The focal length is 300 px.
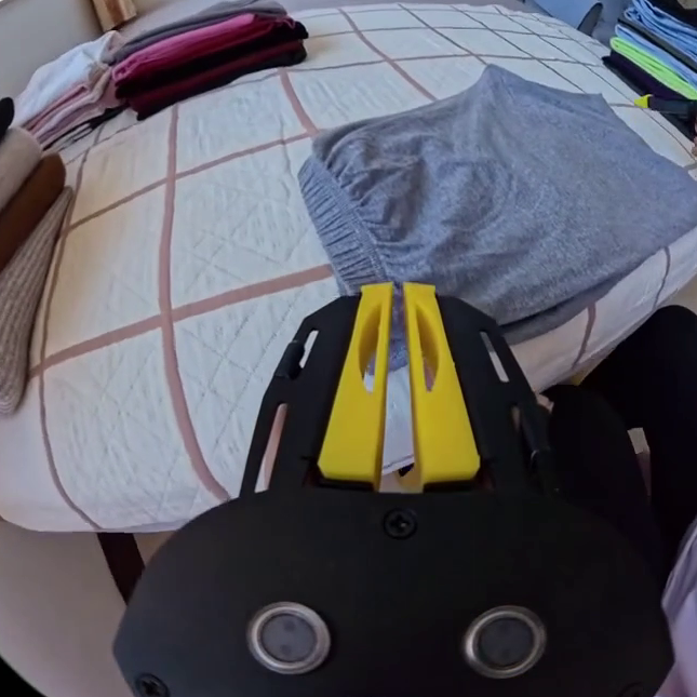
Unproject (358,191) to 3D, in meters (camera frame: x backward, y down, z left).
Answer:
(-0.216, -0.122, -0.006)

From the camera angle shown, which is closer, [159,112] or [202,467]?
[202,467]

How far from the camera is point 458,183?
23.1 centimetres

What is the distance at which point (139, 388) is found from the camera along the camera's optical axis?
0.222 metres

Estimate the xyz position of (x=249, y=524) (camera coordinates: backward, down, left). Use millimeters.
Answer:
(-54, 35, 20)

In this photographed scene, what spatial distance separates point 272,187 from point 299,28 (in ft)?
1.141

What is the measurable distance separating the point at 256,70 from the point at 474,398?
56.1cm

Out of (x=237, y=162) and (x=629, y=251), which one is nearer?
(x=629, y=251)

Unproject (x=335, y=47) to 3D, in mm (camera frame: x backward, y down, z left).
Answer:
(-374, -541, 45)

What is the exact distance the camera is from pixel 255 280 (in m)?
0.237

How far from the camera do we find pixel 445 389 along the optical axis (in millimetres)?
80

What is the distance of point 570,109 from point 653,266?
264mm

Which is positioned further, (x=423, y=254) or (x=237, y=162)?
(x=237, y=162)

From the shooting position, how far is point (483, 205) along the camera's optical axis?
0.741 ft

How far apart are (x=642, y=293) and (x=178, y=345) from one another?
1.592 feet

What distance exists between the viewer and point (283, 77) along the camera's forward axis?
0.336 meters

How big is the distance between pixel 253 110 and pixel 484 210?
337 mm

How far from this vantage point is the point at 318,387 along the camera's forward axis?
8.5 centimetres

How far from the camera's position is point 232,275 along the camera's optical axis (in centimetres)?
24.0

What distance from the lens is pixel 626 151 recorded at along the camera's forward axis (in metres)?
0.246

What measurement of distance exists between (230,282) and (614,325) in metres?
0.396
